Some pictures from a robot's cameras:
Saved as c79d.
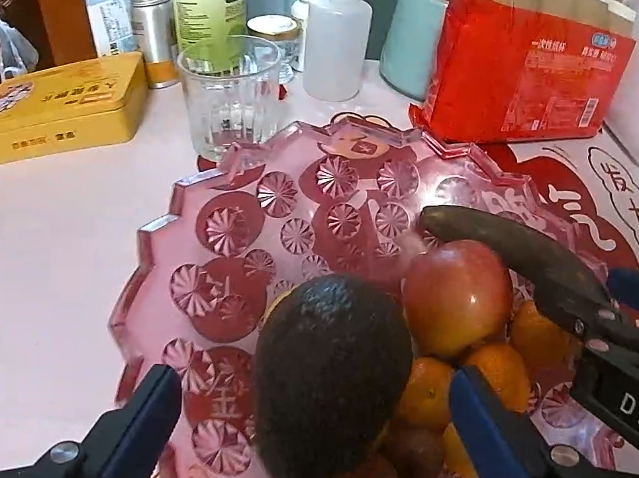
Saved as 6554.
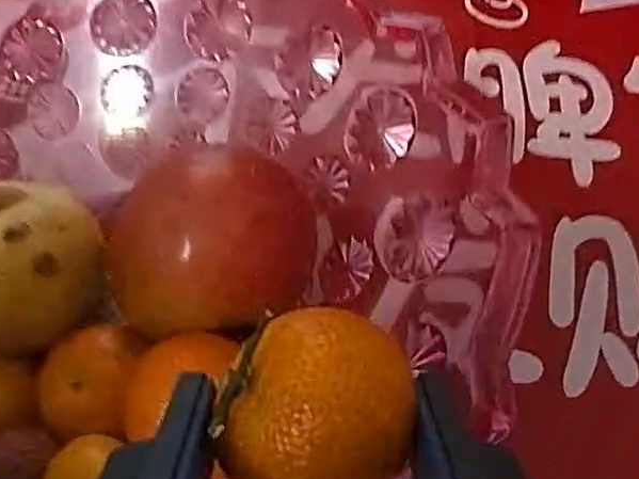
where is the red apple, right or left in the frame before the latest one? right
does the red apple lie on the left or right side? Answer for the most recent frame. left
